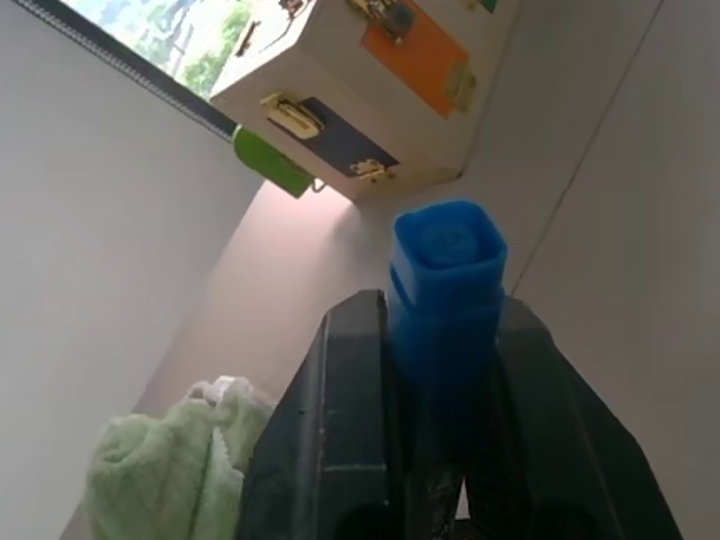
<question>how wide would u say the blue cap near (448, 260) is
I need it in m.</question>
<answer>Best guess: 0.012 m.</answer>
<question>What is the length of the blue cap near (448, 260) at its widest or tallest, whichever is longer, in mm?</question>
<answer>Best guess, 20 mm.</answer>
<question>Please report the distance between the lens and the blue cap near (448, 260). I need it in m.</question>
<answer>It's about 0.065 m away.</answer>
